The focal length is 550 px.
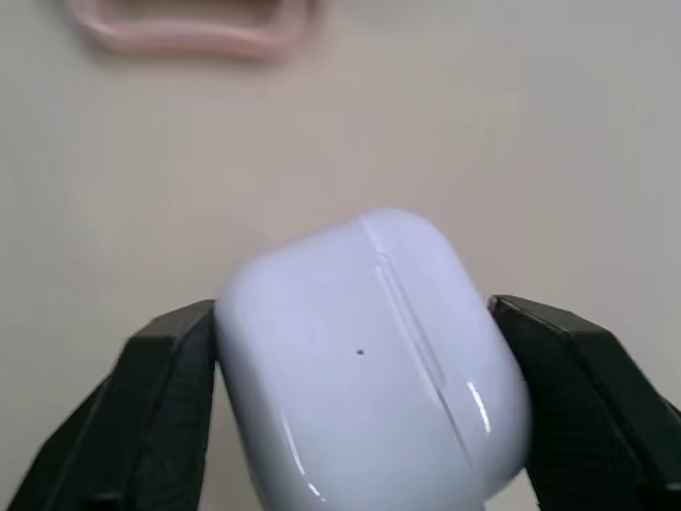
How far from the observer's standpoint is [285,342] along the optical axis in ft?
0.271

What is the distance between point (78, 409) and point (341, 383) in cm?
3.4

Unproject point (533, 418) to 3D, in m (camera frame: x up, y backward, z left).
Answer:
(-0.024, -0.081, -0.028)

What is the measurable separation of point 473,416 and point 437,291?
0.067ft

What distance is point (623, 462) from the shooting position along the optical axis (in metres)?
0.061

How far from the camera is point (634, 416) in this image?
6.3 cm

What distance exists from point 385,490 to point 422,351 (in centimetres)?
2.0

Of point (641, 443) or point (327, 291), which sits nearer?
point (641, 443)

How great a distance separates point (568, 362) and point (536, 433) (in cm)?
1.4

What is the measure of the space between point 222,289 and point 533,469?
2.22 inches

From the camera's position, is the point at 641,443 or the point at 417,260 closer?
the point at 641,443

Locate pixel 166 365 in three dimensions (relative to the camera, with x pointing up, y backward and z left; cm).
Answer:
(-1.4, -6.9, 2.2)

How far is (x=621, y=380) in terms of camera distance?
6.7 cm

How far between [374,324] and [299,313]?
12mm

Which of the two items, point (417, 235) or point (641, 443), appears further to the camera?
point (417, 235)

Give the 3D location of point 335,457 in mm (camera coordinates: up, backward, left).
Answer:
(-27, -74, 1)

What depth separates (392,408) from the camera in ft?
0.250

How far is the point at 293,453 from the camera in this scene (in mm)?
75

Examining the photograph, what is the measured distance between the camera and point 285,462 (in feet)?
0.245

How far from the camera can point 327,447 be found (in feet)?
0.245

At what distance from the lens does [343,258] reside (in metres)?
0.091
